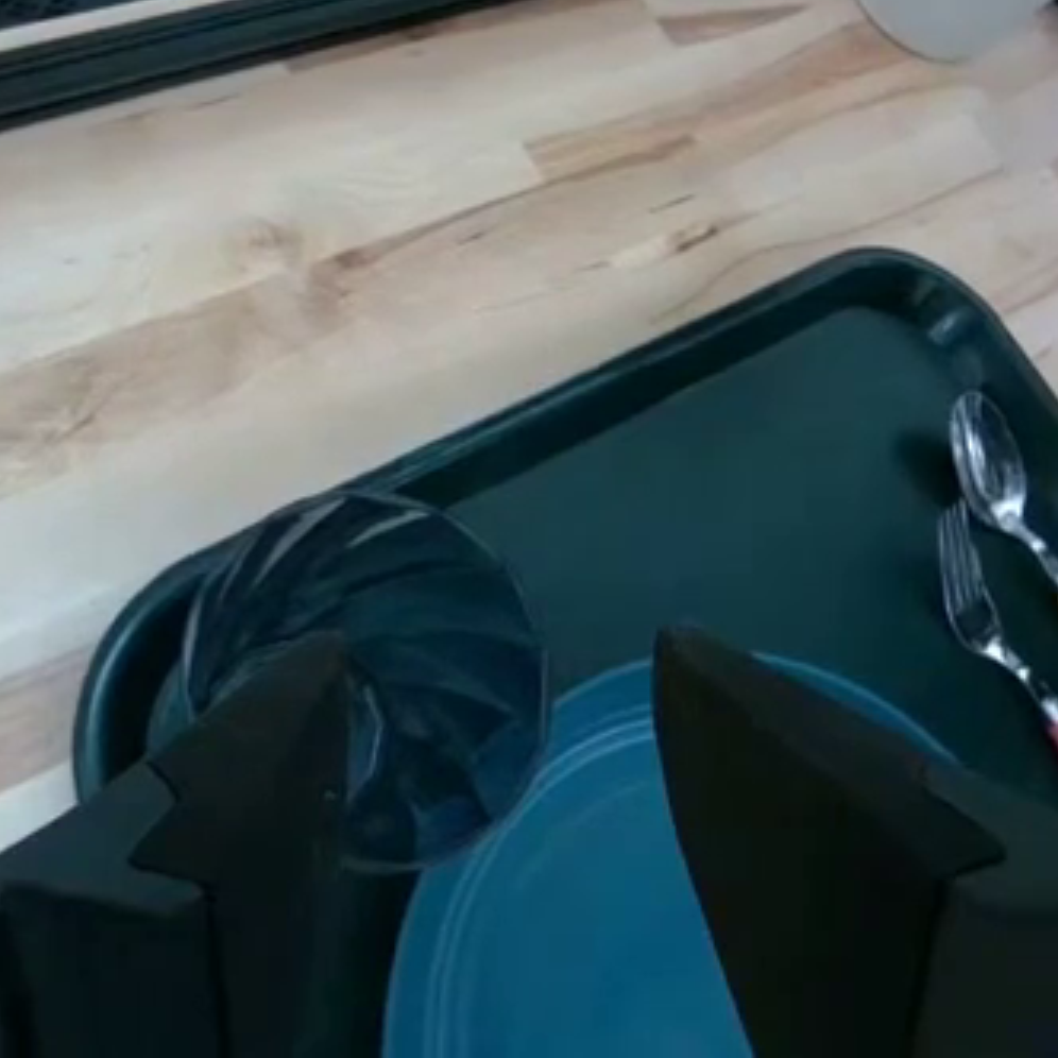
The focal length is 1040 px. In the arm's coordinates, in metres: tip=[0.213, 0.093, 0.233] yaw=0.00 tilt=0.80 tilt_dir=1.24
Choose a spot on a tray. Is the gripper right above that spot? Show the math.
Tray: pixel (709, 489)
Where the gripper would land: (195, 845)
Error right in the image ≈ 0.200 m
Error up in the image ≈ 0.144 m
Image right, in the arm's axes = (cos(yaw), sin(yaw)) = (cos(0.00), sin(0.00)) = (1.000, 0.000)
Image up, in the arm's axes = (-sin(yaw), cos(yaw)) = (0.000, 1.000)
Move = error right × image right + error up × image up = 0.200 × (1.000, 0.000) + 0.144 × (0.000, 1.000) = (0.200, 0.144) m
Goal = tip + move = (0.213, 0.093) + (0.200, 0.144) = (0.413, 0.237) m
Length of the move = √(0.200² + 0.144²) = 0.246 m
Lined up (within 0.02 m)? 0.246 ≥ 0.02, so no
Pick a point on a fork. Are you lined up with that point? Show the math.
Fork: pixel (973, 610)
Where the gripper would land: (195, 845)
Error right in the image ≈ 0.323 m
Error up in the image ≈ 0.100 m
Image right, in the arm's axes = (cos(yaw), sin(yaw)) = (cos(0.00), sin(0.00)) = (1.000, 0.000)
Image up, in the arm's axes = (-sin(yaw), cos(yaw)) = (0.000, 1.000)
Move = error right × image right + error up × image up = 0.323 × (1.000, 0.000) + 0.100 × (0.000, 1.000) = (0.323, 0.100) m
Goal = tip + move = (0.213, 0.093) + (0.323, 0.100) = (0.536, 0.193) m
Length of the move = √(0.323² + 0.100²) = 0.338 m
Lined up (within 0.02 m)? 0.338 ≥ 0.02, so no
